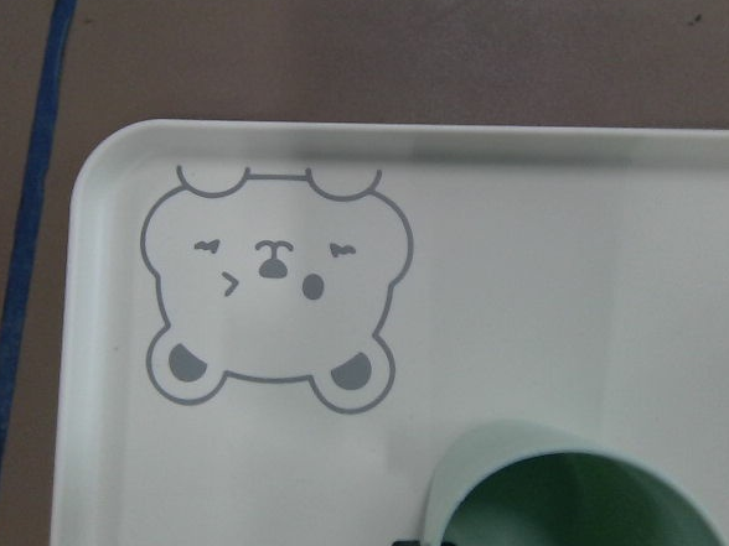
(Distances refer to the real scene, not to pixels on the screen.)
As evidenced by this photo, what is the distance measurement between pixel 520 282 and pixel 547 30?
9.5 centimetres

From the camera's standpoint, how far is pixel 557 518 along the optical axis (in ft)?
0.671

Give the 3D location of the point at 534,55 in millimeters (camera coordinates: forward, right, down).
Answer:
(212, 63, -81)

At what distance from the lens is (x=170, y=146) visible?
21.8cm

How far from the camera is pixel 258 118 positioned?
22.0 centimetres

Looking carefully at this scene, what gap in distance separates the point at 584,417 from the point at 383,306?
82mm

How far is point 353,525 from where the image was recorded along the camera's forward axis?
8.26 inches

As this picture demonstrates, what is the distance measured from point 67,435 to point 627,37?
0.253 metres

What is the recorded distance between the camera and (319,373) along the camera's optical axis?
0.699ft

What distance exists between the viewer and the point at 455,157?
21.1 cm

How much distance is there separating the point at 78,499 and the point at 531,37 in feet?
0.791

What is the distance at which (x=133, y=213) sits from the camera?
0.219 metres

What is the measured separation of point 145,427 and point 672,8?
0.250 m

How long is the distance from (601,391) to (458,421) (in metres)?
0.052

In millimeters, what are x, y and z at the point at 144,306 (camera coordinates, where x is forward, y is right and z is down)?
(218, -84, 13)

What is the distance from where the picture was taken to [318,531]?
0.692ft

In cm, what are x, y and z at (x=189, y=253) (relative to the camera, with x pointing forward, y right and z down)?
(21.8, -6.7, -0.8)

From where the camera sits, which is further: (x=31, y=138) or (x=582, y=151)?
(x=31, y=138)

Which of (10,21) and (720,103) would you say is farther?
(10,21)

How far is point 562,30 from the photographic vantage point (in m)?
0.211
